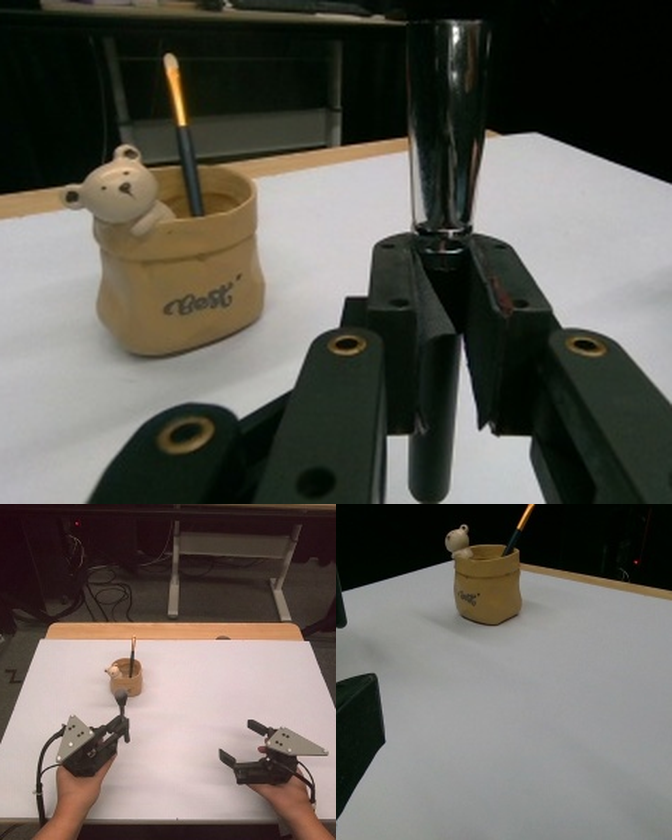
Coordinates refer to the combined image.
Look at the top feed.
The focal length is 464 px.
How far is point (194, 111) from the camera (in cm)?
158.0
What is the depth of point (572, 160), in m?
0.573
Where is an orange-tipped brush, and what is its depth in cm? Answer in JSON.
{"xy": [181, 113], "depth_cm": 25.2}
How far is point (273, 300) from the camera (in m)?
0.283
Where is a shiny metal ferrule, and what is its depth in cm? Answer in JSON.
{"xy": [448, 123], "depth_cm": 8.7}
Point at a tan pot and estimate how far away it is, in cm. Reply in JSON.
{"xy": [179, 269], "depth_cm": 21.3}
